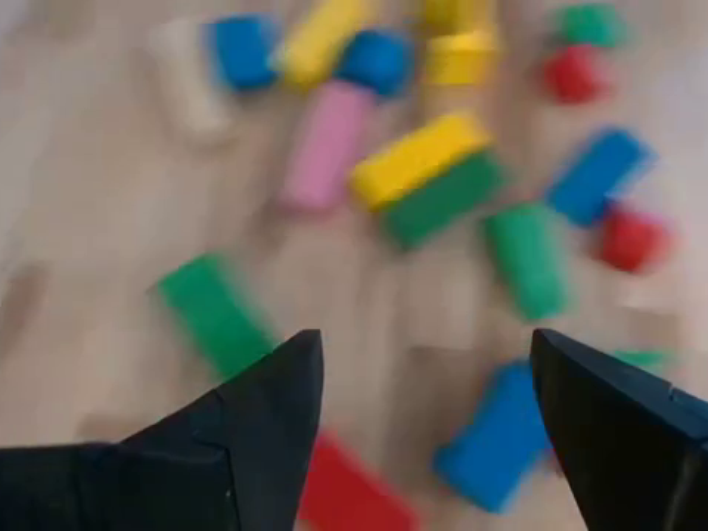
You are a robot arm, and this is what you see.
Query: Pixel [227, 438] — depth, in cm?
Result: 6.2 cm
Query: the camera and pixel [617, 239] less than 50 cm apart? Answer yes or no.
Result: yes
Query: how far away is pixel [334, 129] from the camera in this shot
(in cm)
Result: 25.3 cm
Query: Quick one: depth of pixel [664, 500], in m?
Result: 0.060 m
